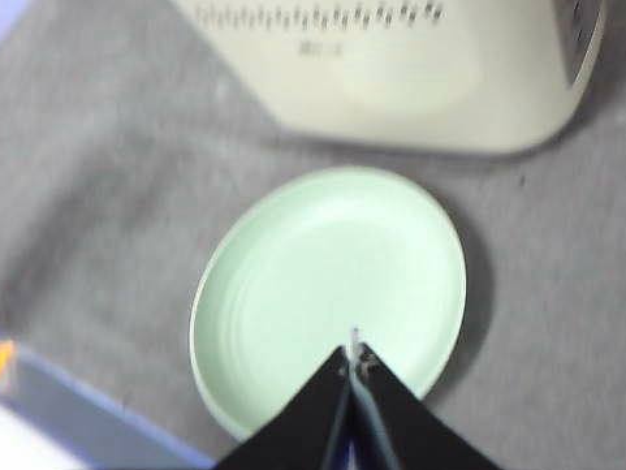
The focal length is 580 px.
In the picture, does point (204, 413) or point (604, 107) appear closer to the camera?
point (604, 107)

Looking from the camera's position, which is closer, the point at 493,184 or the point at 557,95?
the point at 557,95

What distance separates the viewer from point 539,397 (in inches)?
12.48

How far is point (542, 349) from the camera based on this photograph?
327mm

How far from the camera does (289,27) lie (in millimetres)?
343

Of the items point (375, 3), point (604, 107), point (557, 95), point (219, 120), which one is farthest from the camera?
point (219, 120)

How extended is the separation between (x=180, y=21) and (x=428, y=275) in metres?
0.44

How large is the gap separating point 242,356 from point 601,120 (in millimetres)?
288

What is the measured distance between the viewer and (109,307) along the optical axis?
503 millimetres

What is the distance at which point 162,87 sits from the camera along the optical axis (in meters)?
0.61

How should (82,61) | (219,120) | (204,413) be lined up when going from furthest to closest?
(82,61), (219,120), (204,413)

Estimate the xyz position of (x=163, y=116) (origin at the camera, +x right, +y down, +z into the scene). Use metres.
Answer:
(-0.146, -0.116, 0.591)

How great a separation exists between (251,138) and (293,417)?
0.45 metres

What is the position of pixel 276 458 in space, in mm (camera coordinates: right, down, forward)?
(-5, 31, 82)

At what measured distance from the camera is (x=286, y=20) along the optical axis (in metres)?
0.34

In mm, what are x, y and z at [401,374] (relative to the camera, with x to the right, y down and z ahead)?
(54, 85, 352)

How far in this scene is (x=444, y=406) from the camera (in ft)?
1.11

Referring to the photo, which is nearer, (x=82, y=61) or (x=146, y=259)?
(x=146, y=259)

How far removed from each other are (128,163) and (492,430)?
1.378 ft

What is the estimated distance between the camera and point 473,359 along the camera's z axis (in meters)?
0.34

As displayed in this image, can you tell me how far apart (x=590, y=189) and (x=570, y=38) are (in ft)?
0.30

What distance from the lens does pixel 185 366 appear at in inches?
17.35

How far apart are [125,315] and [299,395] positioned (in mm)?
417
